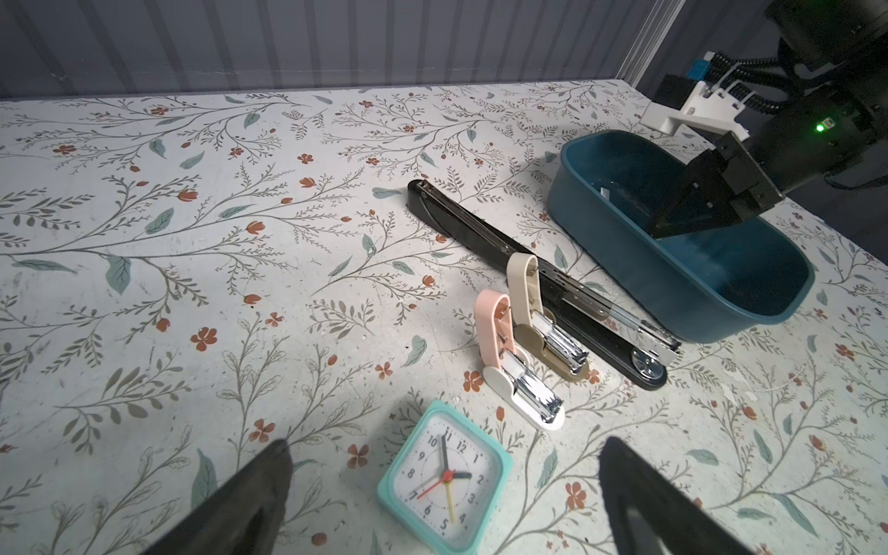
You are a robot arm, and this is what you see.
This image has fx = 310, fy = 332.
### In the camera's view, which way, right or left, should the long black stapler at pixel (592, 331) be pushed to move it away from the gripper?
right

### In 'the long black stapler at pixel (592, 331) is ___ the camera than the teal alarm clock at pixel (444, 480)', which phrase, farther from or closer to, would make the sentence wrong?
closer to

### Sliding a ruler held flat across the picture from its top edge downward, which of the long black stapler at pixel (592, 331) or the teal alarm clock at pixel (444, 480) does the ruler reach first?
the long black stapler

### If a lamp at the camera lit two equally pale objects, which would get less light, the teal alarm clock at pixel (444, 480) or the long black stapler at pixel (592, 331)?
the long black stapler

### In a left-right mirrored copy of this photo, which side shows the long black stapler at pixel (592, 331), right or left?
left

